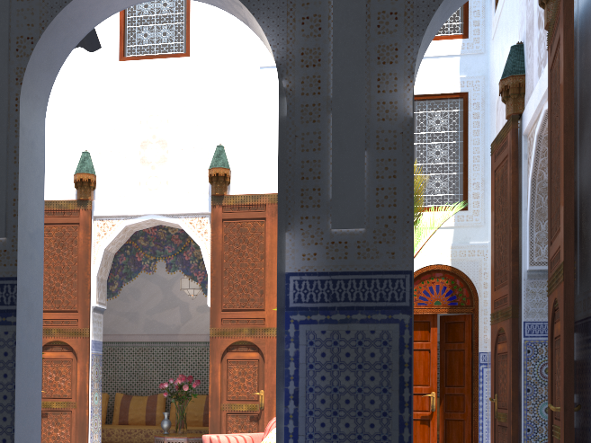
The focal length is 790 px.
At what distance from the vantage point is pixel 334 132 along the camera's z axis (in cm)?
204

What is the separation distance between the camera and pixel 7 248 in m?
2.09

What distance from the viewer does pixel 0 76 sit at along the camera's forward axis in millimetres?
2187

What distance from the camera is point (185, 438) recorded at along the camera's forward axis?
7260mm

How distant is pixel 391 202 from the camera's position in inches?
78.5

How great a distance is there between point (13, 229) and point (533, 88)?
3345mm

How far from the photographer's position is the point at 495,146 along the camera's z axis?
5332 mm

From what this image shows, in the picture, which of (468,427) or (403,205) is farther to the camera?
(468,427)

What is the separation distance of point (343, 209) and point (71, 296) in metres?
5.28

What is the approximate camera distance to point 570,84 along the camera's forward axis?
10.6 feet

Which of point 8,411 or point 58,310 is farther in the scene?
point 58,310

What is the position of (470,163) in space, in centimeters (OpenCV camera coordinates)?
(142, -45, 669)

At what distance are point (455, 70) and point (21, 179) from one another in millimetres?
5392

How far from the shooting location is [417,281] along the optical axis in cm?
658

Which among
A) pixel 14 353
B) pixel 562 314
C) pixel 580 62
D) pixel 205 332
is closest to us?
pixel 14 353

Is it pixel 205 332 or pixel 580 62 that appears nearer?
pixel 580 62

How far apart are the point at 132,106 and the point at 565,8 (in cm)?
459

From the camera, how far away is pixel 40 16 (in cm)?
221

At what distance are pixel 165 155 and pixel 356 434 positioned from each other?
5.41 meters

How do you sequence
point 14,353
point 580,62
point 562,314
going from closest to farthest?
1. point 14,353
2. point 562,314
3. point 580,62

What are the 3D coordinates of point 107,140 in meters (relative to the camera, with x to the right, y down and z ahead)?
(-1.66, -0.71, 7.13)

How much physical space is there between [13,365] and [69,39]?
87 cm

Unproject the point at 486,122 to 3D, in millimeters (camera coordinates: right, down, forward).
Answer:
(1541, -777, 6752)
